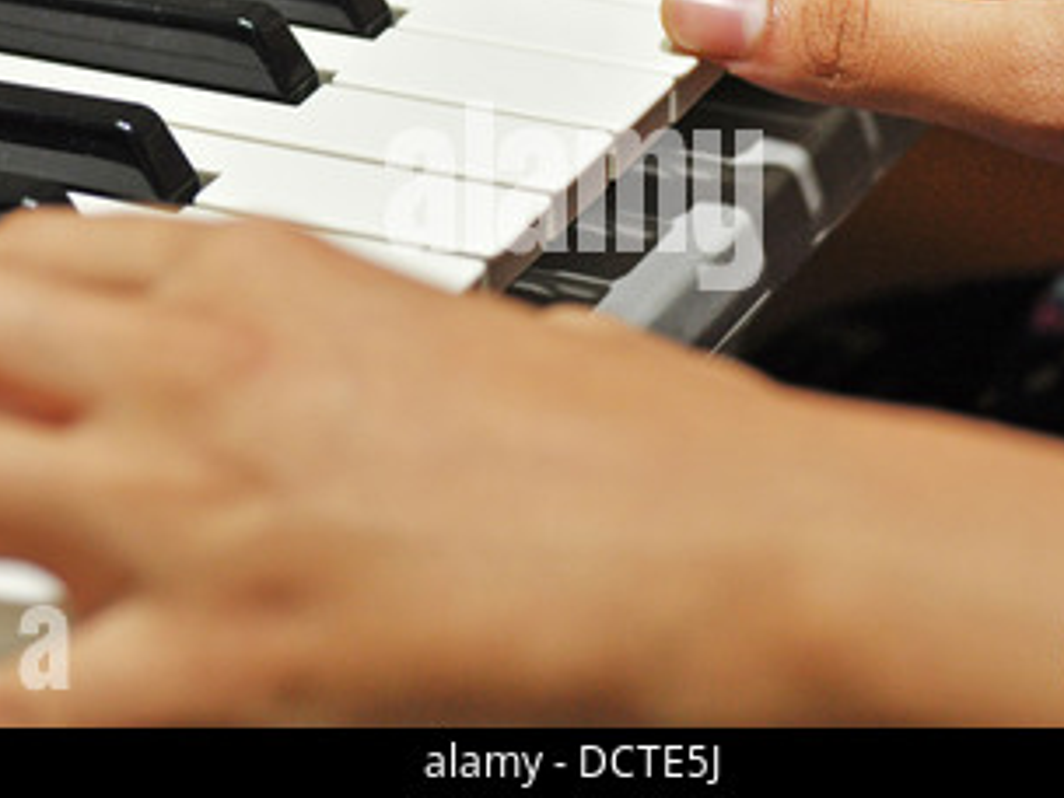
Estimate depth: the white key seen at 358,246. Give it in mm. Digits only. 464
